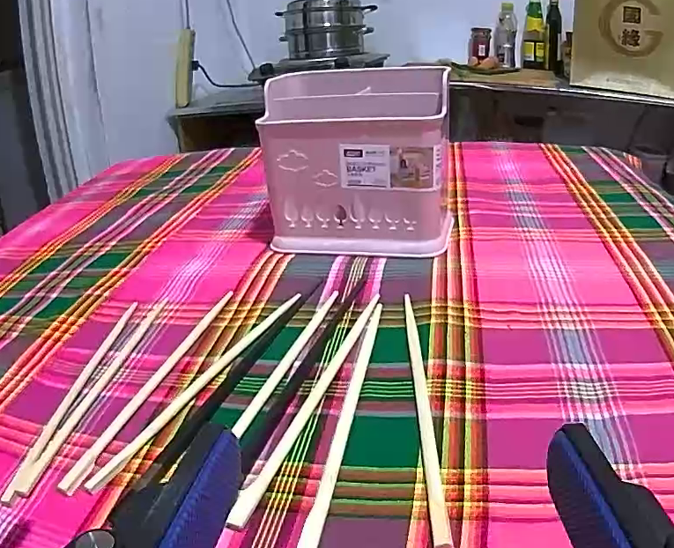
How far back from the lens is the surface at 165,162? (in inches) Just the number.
31.3
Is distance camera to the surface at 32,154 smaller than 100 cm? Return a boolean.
False
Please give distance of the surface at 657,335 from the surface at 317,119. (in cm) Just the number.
28.1
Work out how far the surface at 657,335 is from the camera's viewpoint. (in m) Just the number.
0.290
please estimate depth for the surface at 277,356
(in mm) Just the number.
316
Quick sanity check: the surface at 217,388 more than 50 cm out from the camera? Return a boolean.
False
